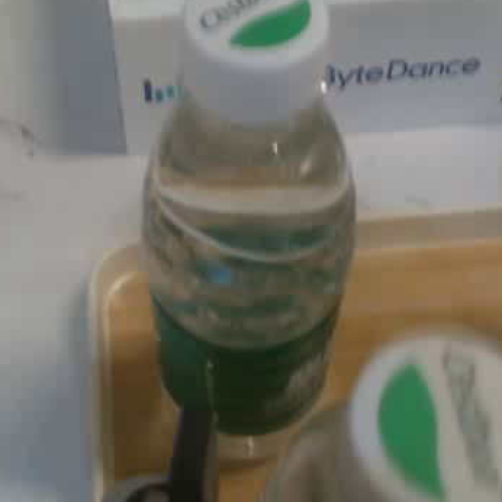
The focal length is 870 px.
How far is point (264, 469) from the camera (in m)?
0.32
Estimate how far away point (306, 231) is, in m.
0.21
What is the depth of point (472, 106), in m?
0.42
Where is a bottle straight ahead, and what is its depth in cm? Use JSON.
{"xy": [245, 227], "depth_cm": 21.0}
